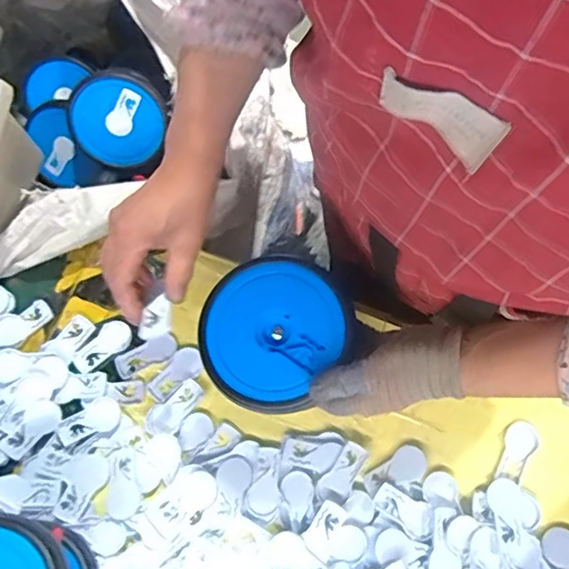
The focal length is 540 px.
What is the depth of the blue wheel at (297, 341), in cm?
46.5
